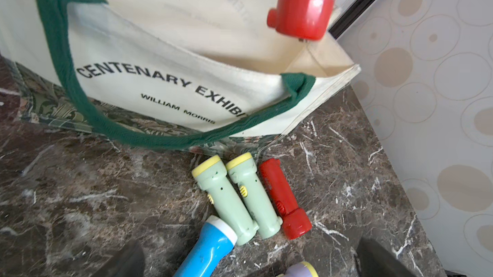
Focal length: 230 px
Question: Would nudging the marble leftward in the camera's view give it more room from the whole blue flashlight at (217, 238)?
(A) no
(B) yes
Answer: (B) yes

Question: If the image centre were the origin and the x-axis pointed left, would the marble's x value be negative or positive?
(A) negative
(B) positive
Answer: (B) positive

Question: If this image were projected onto a thin screen and watched from behind the screen, would the whole blue flashlight at (217, 238) appear to the right or left of the red flashlight at (297, 225)?
(A) right
(B) left
Answer: (A) right

